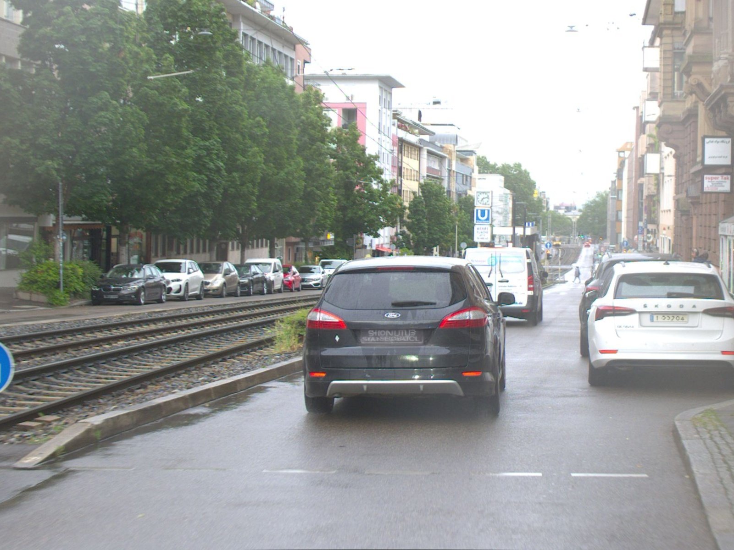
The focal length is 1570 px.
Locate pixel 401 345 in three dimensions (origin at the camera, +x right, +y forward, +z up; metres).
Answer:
(0.29, 13.42, -0.60)

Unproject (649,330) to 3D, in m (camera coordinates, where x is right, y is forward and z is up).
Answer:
(3.09, 17.16, -0.60)

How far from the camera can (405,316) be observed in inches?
529

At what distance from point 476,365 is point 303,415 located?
82.7 inches

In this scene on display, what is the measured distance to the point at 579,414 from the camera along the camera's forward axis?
589 inches

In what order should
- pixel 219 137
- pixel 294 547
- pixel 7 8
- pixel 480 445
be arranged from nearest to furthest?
pixel 294 547, pixel 480 445, pixel 7 8, pixel 219 137

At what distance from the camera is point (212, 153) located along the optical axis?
69.3m

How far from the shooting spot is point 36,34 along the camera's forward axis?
54.8 meters

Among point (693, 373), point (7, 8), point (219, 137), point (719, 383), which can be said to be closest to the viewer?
point (693, 373)

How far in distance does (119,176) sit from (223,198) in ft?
45.3

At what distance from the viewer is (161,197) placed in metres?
63.7

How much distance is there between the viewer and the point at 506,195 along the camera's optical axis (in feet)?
236

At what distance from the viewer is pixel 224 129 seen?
232 feet

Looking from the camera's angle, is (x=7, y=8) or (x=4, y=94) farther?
(x=7, y=8)

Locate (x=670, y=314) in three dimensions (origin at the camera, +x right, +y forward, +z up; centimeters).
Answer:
(330, 1710, -42)

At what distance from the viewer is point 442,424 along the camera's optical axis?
1416 cm

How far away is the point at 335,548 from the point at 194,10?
208 feet

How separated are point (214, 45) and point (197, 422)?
57.2 m

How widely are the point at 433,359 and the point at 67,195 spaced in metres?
43.0

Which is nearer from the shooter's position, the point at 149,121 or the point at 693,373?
the point at 693,373

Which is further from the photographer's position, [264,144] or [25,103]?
[264,144]

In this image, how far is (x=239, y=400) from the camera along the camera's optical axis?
54.1ft

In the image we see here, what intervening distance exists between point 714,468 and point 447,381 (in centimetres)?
318
